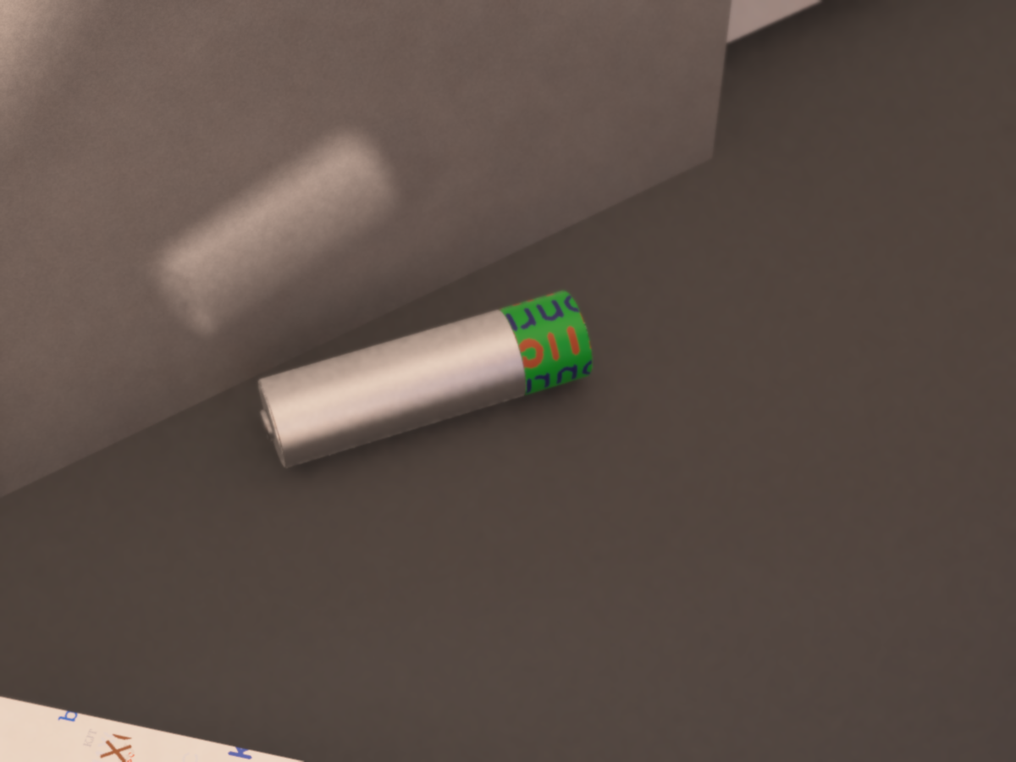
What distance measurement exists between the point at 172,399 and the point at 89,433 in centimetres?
1.8

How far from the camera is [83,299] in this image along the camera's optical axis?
29.7 cm

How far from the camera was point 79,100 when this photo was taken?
0.27m

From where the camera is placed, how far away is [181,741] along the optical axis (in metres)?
0.27

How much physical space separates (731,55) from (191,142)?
6.43 inches

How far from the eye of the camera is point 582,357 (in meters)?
0.33

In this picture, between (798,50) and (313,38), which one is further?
(798,50)

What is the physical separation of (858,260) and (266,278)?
0.13 meters

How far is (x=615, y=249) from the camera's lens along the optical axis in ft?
1.19

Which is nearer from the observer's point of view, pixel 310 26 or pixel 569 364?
pixel 310 26

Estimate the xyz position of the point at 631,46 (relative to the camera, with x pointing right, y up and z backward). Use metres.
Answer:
(0.025, 0.068, -0.334)

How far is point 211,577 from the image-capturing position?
0.31 metres

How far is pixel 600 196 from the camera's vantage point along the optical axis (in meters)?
0.36

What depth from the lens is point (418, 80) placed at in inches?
12.07

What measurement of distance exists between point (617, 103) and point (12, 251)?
13.1 centimetres

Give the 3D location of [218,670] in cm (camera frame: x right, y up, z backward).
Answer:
(-5.3, -5.3, -29.9)

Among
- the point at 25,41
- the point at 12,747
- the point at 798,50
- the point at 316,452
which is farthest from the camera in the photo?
the point at 798,50

